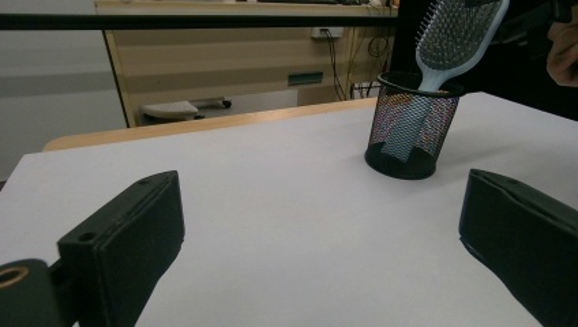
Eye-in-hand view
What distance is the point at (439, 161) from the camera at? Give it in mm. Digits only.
366
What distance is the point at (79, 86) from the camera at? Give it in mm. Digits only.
1158
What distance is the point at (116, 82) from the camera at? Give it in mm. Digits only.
1223
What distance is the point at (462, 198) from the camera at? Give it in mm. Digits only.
298
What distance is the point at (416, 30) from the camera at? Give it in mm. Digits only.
1407
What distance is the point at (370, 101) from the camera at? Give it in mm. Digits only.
631
